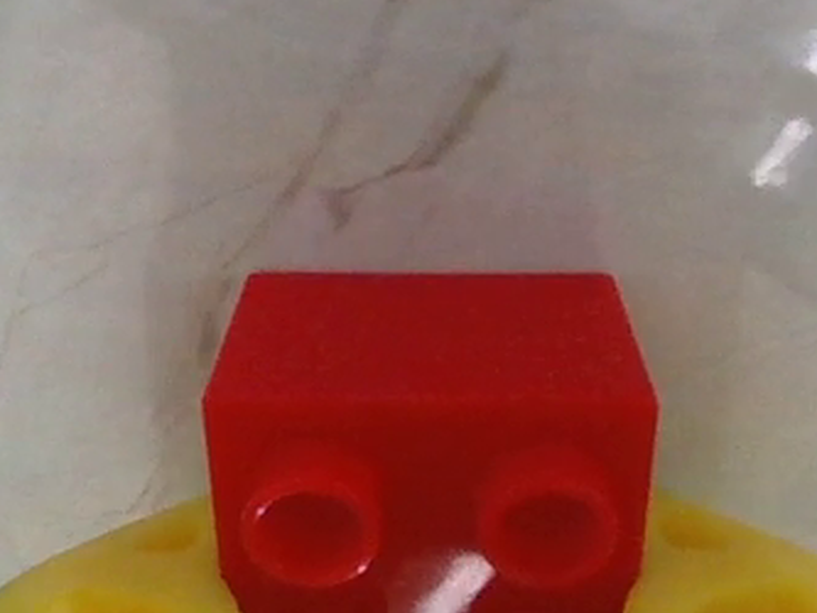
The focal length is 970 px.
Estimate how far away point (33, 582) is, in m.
0.072
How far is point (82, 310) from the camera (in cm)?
8.6
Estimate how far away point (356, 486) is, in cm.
6.6
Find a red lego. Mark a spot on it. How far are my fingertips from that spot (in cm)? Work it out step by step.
Where the fingertips would meet: at (431, 553), depth ≈ 9.3 cm
Red lego: at (430, 442), depth ≈ 6.8 cm
Forward = object depth - fingertip depth = 6.8 - 9.3 = -2.5 cm
Right of the fingertips ≈ 0.0 cm
Down from the fingertips ≈ -1.7 cm
Total distance = √(forward² + right² + down²) = √((-2.5)² + 0.0² + (-1.7)²) = 3.0 cm
